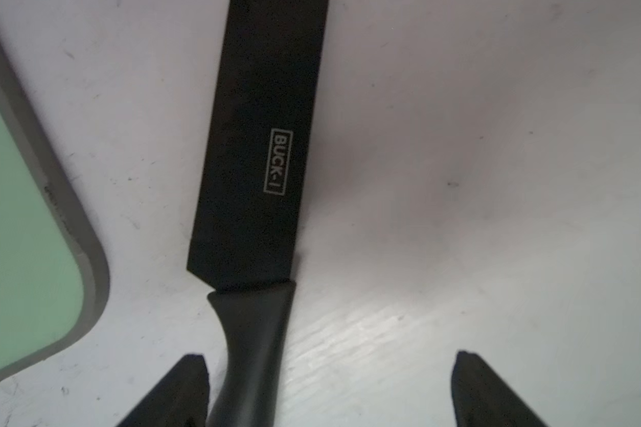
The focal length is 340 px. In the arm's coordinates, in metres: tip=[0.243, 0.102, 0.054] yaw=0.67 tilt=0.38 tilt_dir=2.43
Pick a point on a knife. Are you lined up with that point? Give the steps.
Knife: pixel (267, 113)
Going straight down, the gripper lands at: (336, 298)
Error right in the picture ≈ -0.029 m
Error up in the picture ≈ 0.070 m
Picture right, in the arm's axes = (cos(yaw), sin(yaw)) = (cos(0.67), sin(0.67)) = (0.784, 0.621)
Picture up, in the arm's axes = (-sin(yaw), cos(yaw)) = (-0.621, 0.784)
Move = error right × picture right + error up × picture up = -0.029 × (0.784, 0.621) + 0.070 × (-0.621, 0.784) = (-0.066, 0.037) m
Goal = tip + move = (0.243, 0.102) + (-0.066, 0.037) = (0.177, 0.139) m
Length of the move = √((-0.066)² + 0.037²) = 0.076 m
Lined up (within 0.02 m)? 0.076 ≥ 0.02, so no
